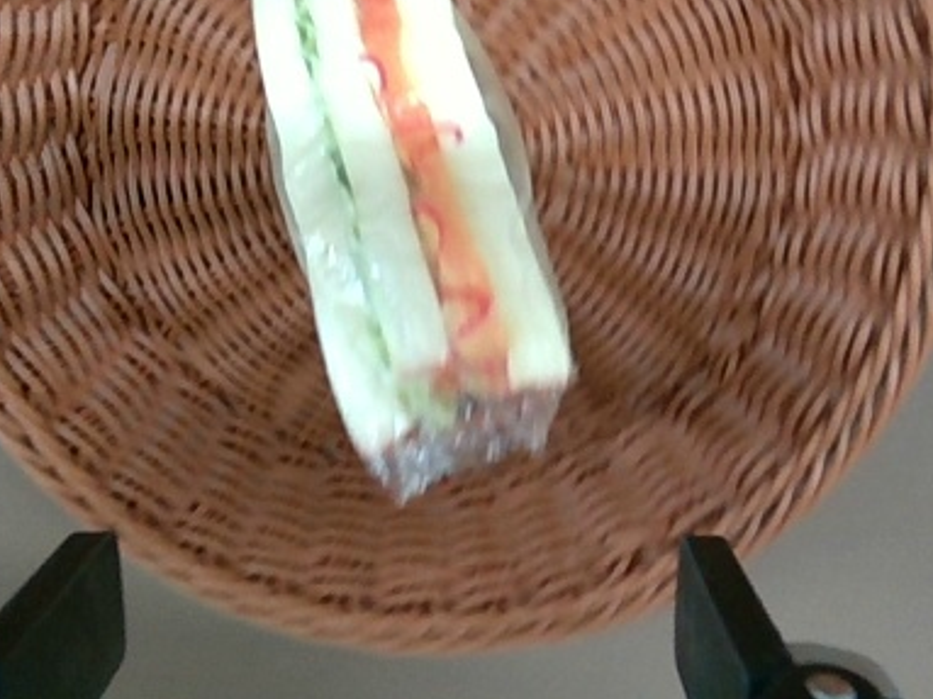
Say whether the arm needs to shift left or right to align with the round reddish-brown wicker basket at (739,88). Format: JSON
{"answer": "right"}

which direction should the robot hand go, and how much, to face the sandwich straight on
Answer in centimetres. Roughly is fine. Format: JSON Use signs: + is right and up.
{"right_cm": 0, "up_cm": 5}

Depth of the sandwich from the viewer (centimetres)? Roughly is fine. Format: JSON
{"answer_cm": 19}

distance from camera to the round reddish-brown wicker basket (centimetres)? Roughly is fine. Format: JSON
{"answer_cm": 28}

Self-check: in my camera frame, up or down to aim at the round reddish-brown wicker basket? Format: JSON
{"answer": "up"}

